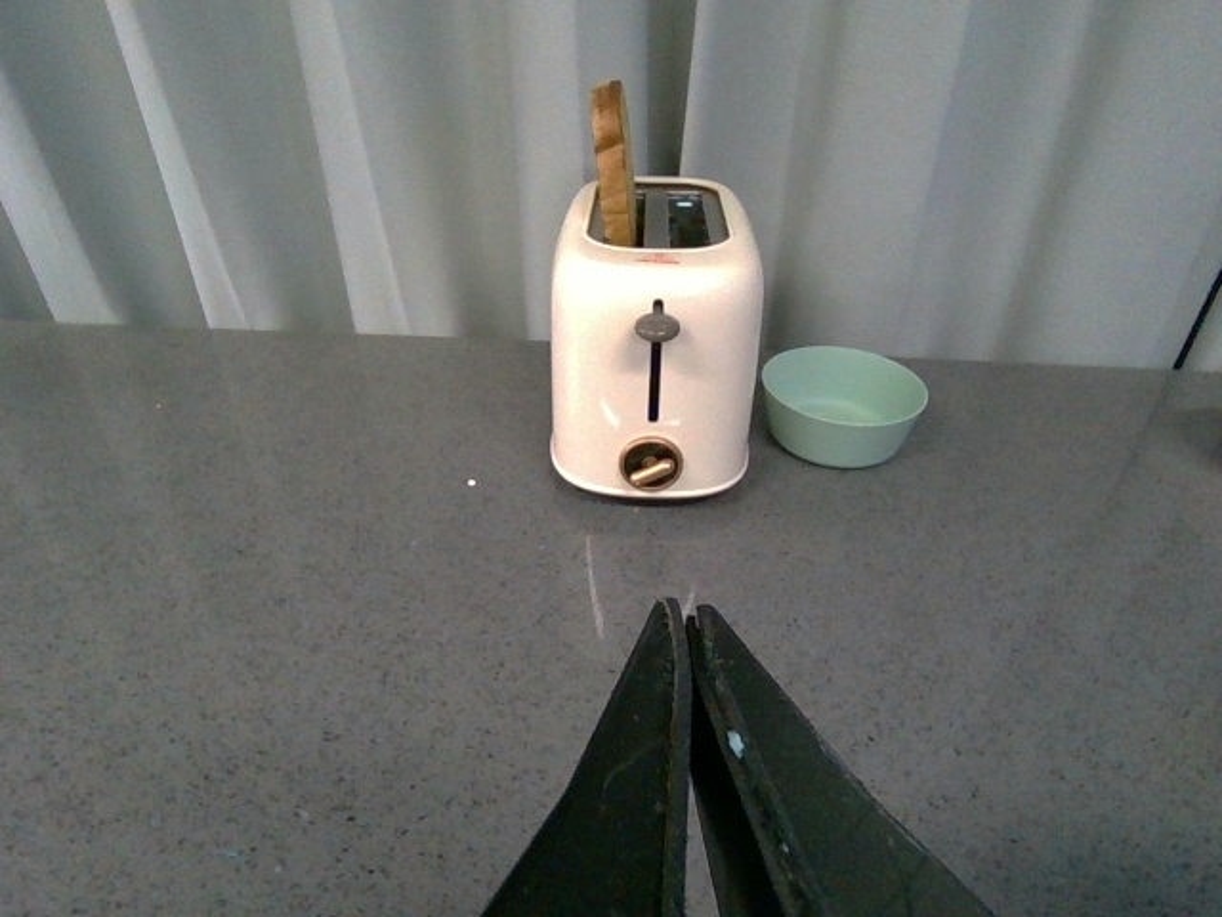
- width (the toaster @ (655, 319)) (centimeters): 12.2
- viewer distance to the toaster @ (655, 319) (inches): 16.2
